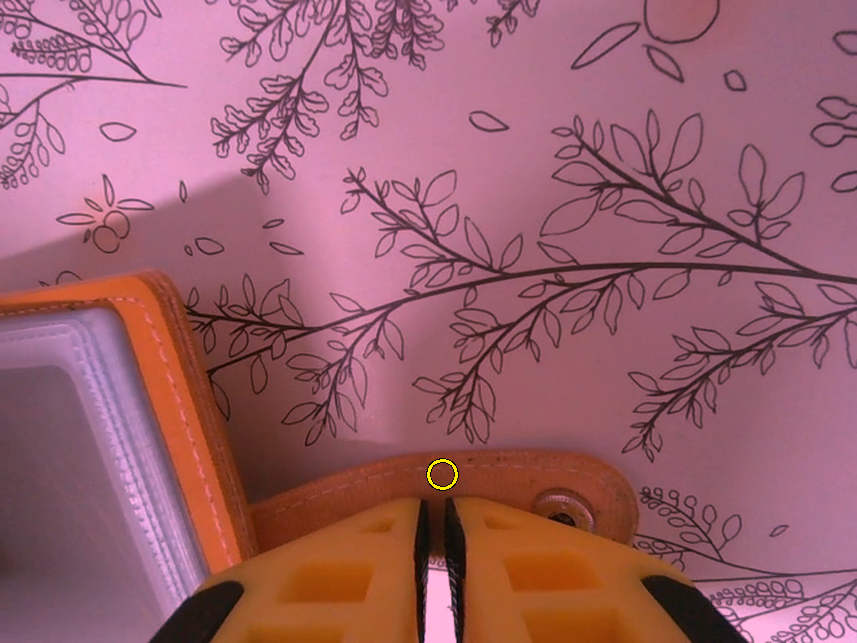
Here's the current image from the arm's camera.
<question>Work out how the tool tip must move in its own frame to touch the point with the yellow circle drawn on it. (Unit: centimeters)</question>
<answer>0.1 cm to the right, 1.0 cm up and 0.0 cm forward</answer>
